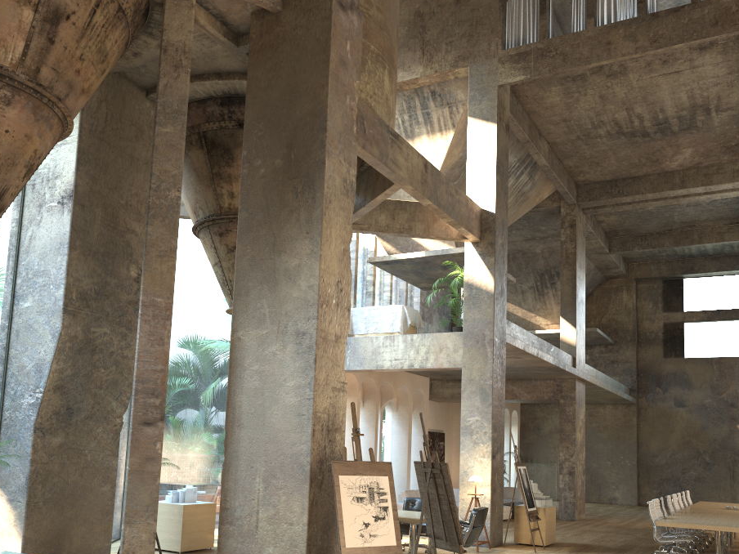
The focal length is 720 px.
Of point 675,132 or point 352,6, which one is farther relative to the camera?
point 675,132

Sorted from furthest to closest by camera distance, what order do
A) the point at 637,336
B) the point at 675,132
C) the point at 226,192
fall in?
the point at 637,336 > the point at 675,132 > the point at 226,192

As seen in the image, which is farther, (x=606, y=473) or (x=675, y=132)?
(x=606, y=473)

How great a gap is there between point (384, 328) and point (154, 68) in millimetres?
7795

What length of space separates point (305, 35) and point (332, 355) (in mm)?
3418

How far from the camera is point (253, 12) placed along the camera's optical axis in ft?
27.5

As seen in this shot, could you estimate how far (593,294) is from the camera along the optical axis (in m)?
29.1

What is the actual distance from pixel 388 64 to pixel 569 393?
38.6 feet

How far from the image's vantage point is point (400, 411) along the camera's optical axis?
19785 mm

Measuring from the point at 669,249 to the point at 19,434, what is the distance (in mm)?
23819

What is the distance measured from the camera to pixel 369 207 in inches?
484

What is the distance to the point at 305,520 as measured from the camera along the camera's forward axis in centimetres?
659

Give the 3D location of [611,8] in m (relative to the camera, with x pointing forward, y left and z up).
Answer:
(14.12, -4.48, 4.94)

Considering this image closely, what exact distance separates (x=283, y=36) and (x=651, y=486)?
2422cm

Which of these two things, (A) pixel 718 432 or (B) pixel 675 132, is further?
(A) pixel 718 432

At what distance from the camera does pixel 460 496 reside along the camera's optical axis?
42.4ft

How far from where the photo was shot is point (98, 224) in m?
9.21

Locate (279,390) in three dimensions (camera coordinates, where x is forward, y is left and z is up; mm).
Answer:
(7064, 900, -1134)

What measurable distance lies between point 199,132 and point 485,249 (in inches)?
235

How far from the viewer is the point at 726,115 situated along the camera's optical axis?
54.6 ft

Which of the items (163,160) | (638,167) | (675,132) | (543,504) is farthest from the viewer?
(543,504)

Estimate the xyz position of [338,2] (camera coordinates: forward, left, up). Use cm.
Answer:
(792, 33, 286)

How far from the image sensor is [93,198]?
9.19 m
